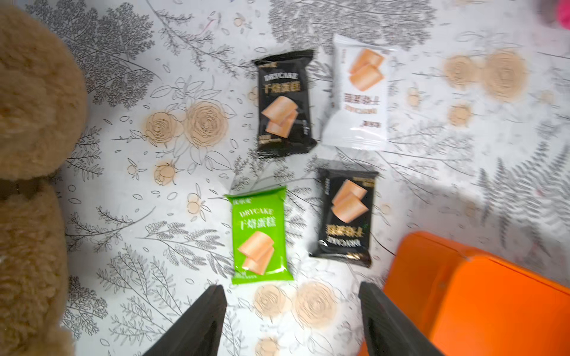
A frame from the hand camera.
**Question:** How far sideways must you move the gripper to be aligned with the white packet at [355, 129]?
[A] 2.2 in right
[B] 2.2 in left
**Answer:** A

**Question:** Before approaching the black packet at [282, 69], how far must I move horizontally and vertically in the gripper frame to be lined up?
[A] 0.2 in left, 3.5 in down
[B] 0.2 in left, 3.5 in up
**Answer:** B

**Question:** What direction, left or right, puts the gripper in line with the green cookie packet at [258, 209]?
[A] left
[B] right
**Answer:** A

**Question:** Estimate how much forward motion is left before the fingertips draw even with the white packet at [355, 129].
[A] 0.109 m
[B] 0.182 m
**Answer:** A

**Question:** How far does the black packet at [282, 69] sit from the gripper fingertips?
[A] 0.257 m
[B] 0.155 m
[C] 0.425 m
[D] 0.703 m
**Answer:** B

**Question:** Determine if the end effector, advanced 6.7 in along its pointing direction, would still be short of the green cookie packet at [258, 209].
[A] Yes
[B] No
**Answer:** B

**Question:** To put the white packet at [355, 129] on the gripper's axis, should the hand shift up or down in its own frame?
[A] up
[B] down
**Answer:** A

